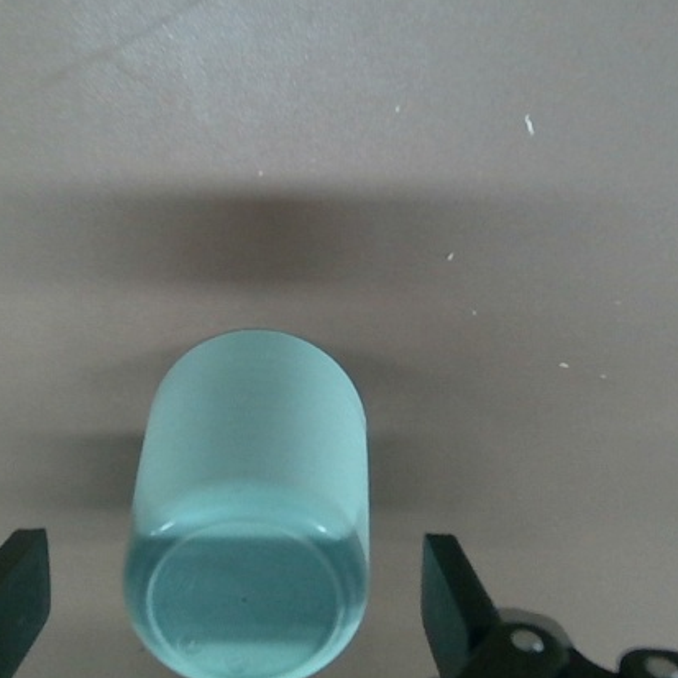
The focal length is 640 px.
the light blue cup distance from fingertips: 3 centimeters
